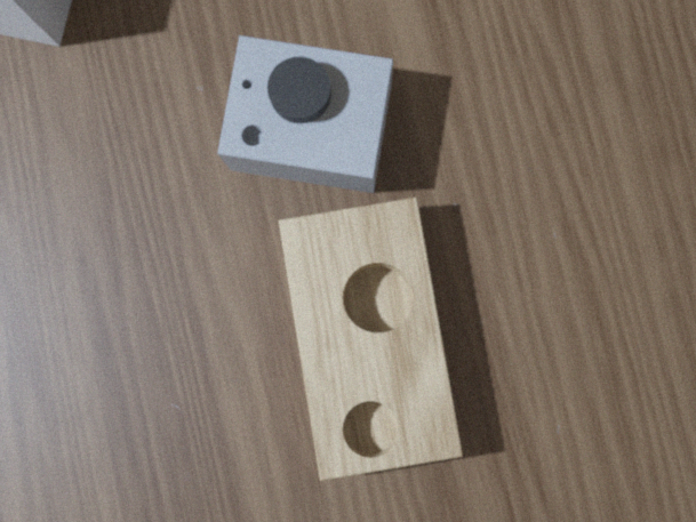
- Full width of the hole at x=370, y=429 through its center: 0.024 m
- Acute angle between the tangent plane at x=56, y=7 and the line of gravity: 0°
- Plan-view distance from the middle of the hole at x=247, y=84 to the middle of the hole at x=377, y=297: 0.110 m
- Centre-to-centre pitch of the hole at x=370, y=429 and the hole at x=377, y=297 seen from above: 0.057 m
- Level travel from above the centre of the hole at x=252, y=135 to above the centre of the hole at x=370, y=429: 0.138 m
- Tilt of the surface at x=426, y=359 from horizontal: 0°
